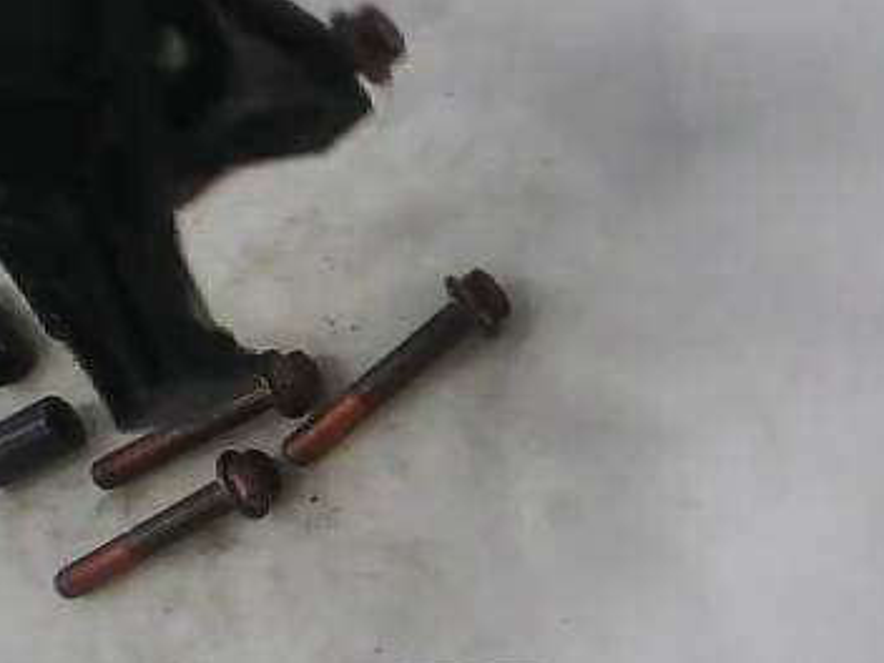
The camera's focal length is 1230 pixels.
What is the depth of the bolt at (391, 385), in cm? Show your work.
Physical size ≈ 7.1 cm
Edges: (316, 461), (496, 282)
Size in the image = √((496 - 316)² + (461 - 282)²) = 254 px
Distance = focal length · physical size / size in the image = 1230 · 7.1 / 254 = 34.4 cm
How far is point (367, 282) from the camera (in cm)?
34.6
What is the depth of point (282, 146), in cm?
26.0
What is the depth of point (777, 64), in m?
0.317
